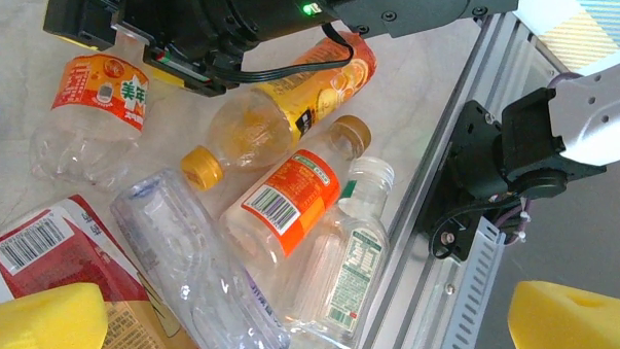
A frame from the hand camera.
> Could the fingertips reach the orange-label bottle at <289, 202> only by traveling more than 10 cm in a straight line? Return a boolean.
true
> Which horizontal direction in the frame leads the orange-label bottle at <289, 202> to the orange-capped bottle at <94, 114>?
left
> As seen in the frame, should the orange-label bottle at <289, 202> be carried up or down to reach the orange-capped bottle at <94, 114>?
up
